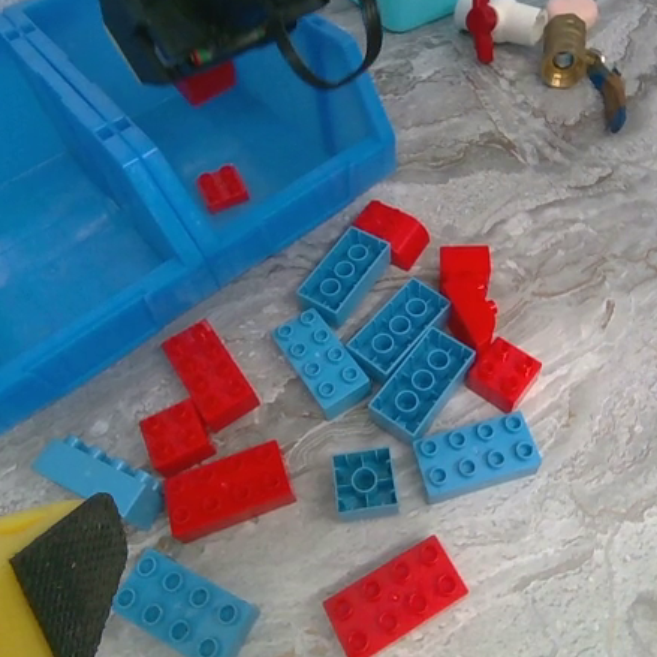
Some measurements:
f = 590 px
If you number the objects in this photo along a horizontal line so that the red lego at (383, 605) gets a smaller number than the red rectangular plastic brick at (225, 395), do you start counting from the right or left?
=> right
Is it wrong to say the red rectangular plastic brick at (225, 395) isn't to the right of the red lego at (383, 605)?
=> no
